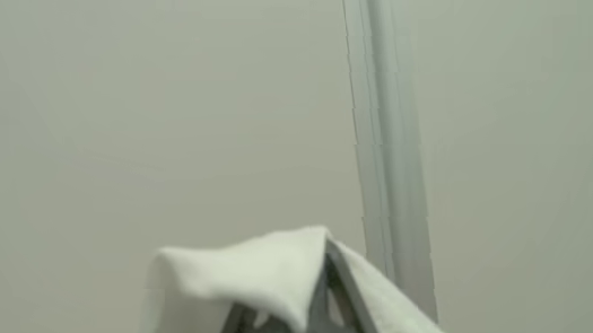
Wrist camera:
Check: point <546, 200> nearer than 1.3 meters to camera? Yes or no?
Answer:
yes
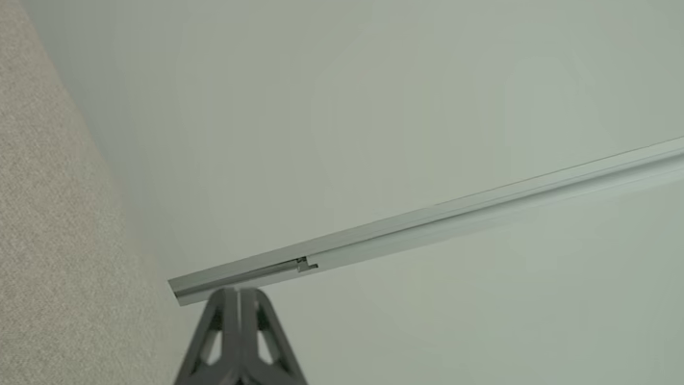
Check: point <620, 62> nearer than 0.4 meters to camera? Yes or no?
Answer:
no
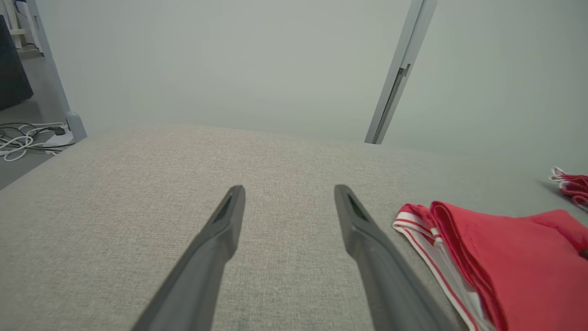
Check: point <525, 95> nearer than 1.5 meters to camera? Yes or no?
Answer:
yes
